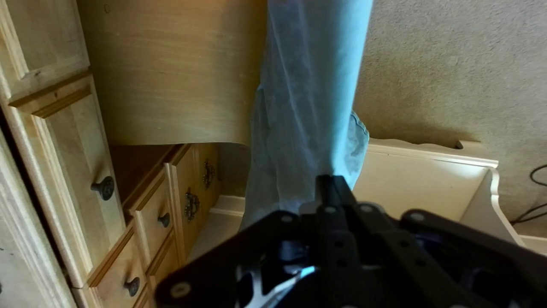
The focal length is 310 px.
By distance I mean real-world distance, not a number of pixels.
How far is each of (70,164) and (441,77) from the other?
91.8 cm

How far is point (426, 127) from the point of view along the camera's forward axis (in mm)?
978

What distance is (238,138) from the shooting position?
0.625 meters

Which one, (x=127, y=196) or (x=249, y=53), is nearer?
(x=249, y=53)

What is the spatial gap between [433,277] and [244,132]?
1.801 ft

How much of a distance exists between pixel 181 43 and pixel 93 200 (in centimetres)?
29.8

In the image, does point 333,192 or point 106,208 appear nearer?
point 333,192

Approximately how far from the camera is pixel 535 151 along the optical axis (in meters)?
0.982

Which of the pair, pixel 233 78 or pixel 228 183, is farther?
pixel 228 183

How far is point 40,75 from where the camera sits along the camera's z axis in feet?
1.005

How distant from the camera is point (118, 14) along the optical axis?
0.534 meters

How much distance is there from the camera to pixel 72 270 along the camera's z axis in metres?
0.404

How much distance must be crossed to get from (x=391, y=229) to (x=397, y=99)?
3.014ft

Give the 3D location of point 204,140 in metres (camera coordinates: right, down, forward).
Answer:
(-0.146, -0.031, 0.639)

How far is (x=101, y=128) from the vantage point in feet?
1.352

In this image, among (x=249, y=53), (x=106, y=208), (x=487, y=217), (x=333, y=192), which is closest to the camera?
(x=333, y=192)

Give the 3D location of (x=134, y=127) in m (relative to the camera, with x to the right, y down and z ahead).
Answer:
(-0.288, -0.058, 0.639)

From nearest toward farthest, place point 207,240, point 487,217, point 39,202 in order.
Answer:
point 39,202, point 487,217, point 207,240

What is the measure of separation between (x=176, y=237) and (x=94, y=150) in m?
0.468

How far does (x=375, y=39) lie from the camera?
86.4cm

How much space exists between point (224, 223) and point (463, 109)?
33.52 inches

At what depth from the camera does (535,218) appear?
1114 mm

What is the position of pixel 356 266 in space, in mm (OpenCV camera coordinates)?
(23, 31, 88)
